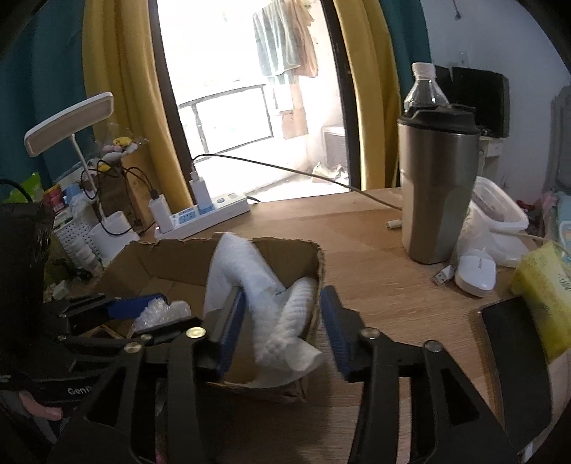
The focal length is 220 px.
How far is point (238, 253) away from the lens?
0.138m

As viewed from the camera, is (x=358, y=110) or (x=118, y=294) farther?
(x=358, y=110)

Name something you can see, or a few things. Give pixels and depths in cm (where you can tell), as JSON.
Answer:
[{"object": "steel tumbler", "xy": [437, 186], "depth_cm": 16.0}, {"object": "desk lamp", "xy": [68, 123]}, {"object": "white mouse", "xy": [476, 273]}, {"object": "white foam sheet", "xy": [282, 307], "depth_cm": 11.8}, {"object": "white power strip", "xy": [203, 220], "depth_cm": 38.2}, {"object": "yellow tissue pack", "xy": [542, 296]}]

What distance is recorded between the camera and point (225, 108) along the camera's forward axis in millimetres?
1681

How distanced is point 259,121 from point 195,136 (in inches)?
23.85

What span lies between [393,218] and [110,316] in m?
0.370

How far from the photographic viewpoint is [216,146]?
1.855 m

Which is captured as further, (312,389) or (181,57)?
(181,57)

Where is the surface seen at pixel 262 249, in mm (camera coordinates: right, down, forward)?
(-18, 15, 202)

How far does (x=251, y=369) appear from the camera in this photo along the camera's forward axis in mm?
161

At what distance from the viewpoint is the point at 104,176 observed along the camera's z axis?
13.01 inches

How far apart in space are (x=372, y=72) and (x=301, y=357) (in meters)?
0.884

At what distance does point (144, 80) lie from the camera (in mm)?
364

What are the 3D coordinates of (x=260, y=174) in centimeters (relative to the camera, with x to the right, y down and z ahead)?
(-20.8, -56.8, 207.0)

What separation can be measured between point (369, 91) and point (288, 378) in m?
0.878

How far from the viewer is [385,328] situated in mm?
171

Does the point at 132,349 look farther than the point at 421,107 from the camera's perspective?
No

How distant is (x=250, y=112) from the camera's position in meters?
1.745
